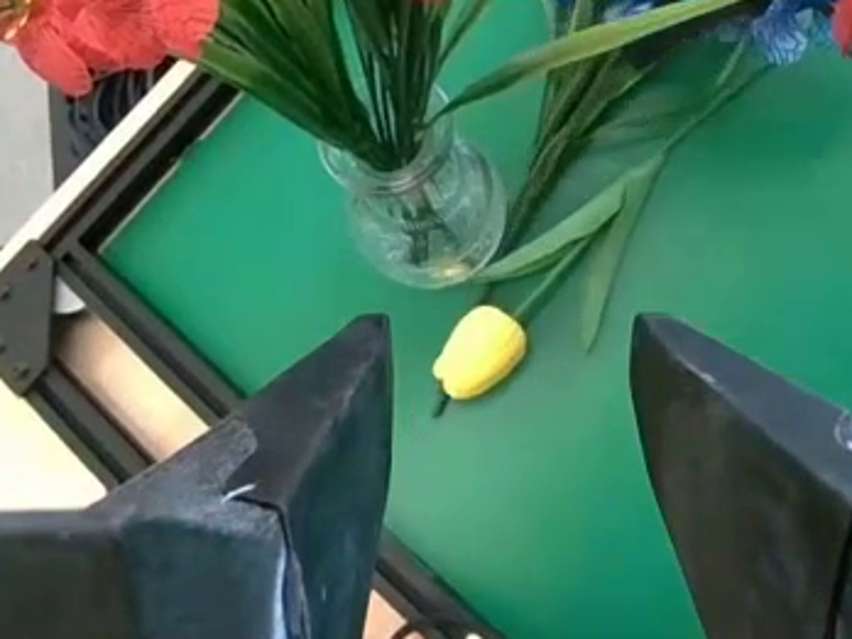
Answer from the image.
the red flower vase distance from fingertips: 210 mm
